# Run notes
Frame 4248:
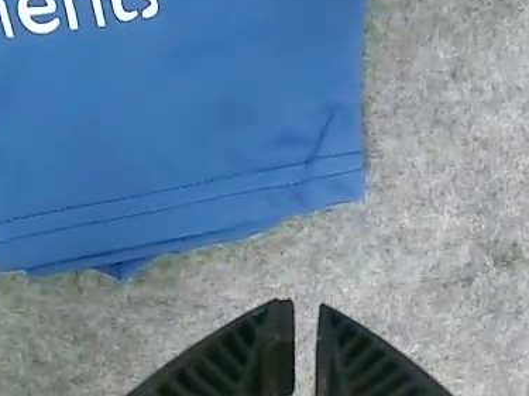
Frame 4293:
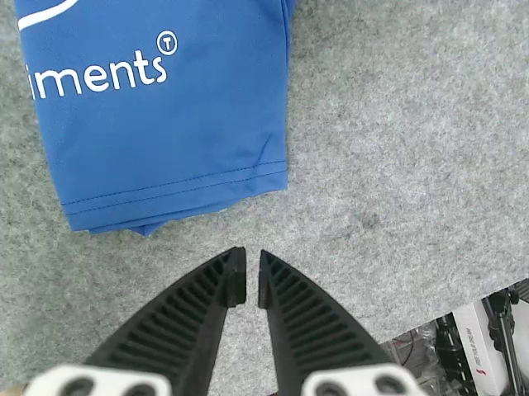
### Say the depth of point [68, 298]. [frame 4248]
Somewhere near 10.1 inches.

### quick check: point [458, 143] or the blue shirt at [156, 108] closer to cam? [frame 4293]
The blue shirt at [156, 108], it seems.

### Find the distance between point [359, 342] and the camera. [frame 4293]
3.5 inches from the camera.

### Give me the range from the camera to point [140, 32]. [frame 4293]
About 7.9 inches from the camera.

